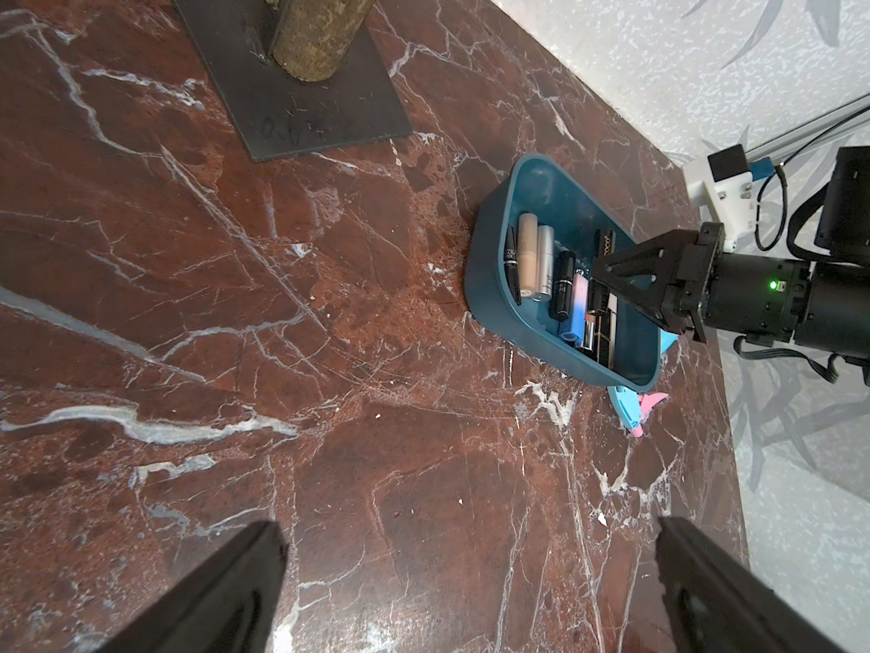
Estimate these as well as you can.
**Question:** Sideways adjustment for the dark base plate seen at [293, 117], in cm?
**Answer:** 12.7 to the left

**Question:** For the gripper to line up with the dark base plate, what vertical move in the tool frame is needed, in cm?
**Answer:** 8.6 up

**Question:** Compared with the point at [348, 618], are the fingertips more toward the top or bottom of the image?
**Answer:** Top

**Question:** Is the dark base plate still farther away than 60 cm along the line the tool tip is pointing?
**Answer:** Nope

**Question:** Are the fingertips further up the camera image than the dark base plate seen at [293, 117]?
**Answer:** Nope

